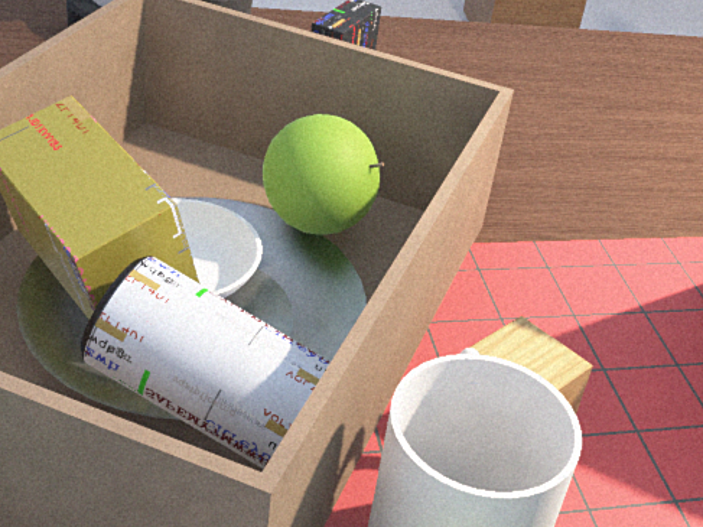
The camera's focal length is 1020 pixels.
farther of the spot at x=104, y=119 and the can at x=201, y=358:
the spot at x=104, y=119
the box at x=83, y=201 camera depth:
56.9 cm
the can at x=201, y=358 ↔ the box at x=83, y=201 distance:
12.3 cm
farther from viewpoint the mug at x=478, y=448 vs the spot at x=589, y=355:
the spot at x=589, y=355
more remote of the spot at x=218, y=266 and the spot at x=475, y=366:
the spot at x=218, y=266
